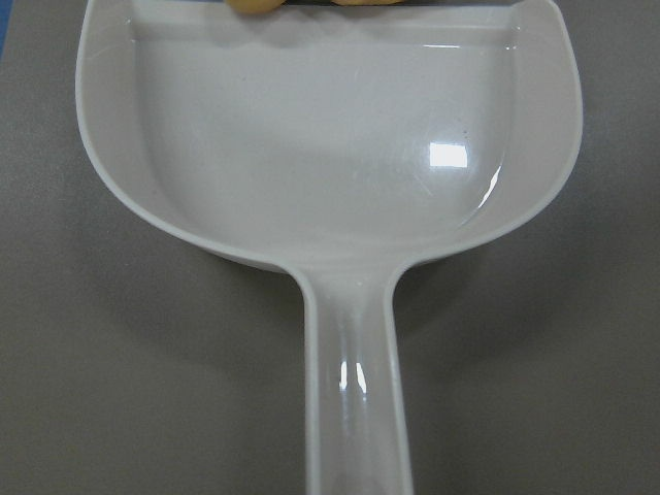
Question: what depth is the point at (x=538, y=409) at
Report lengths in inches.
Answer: About 8.9in

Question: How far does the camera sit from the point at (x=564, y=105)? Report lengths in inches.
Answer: About 9.0in

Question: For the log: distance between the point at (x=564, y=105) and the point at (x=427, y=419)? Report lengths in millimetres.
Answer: About 162mm

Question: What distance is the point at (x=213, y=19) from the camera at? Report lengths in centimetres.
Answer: About 26.0cm

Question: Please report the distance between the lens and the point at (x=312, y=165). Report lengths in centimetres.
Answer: About 24.5cm

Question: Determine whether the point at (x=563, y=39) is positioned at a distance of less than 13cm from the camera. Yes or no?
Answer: No

